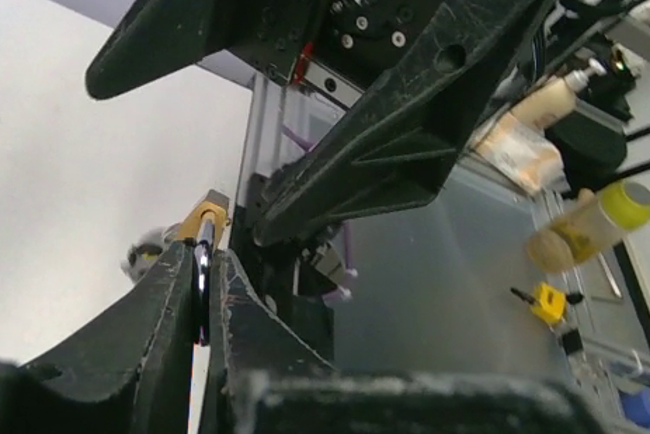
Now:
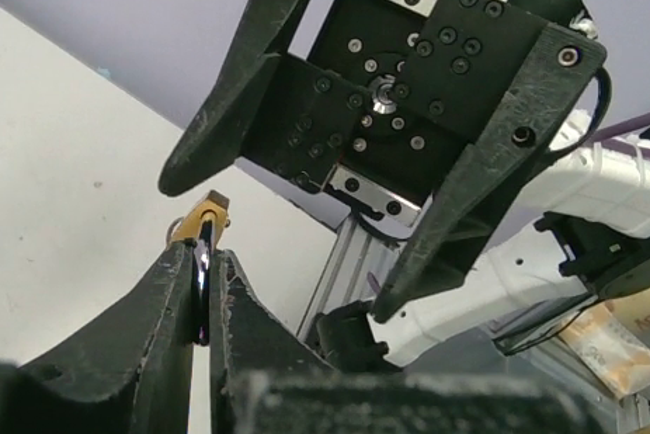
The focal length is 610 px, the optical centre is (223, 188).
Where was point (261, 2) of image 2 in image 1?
moved
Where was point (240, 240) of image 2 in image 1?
[155, 115]
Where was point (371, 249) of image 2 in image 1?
[288, 100]
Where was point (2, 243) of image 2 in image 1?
out of view
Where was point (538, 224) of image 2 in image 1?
hidden
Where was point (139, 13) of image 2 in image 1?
out of view
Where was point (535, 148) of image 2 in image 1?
moved
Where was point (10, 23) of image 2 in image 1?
out of view
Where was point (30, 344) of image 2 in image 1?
out of view
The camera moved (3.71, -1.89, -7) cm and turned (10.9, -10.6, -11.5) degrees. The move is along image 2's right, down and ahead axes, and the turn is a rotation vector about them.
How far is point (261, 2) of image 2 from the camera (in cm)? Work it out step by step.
In image 1: it moved, so can't triangulate
Estimated depth ≈ 22.9 cm
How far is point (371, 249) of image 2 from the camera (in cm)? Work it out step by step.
In image 1: (288, 100)
Lens distortion: small
With the camera's turn undone = (288, 100) rotated by (-10.9, 10.6, 11.5) degrees = (410, 242)
Shift in x = 410 - 371 = 39 px
Pixels from centre = 410 - 223 = 187 px
Depth = (focal length · move right - pixels from centre · move ahead) / shift = (610 · 3.71 - 187 · (-7)) / 39 = (2263.1 - (-1309)) / 39 = 3572.1 / 39 = 91.6 cm
